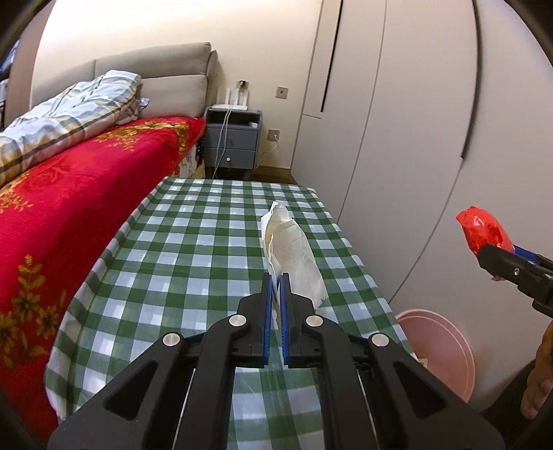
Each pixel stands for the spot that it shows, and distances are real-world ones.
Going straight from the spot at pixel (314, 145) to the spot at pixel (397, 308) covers 39in.
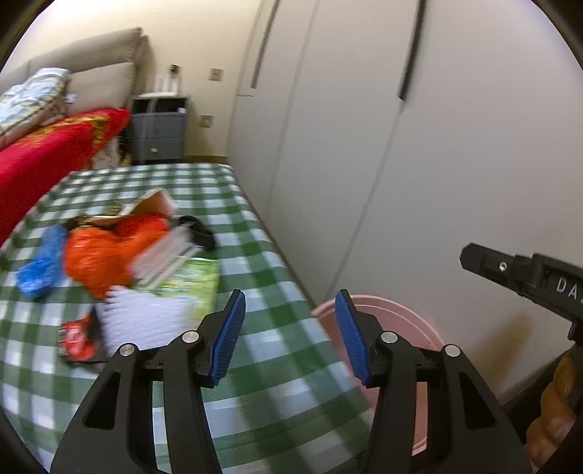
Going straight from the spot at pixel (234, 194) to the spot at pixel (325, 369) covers 14in.
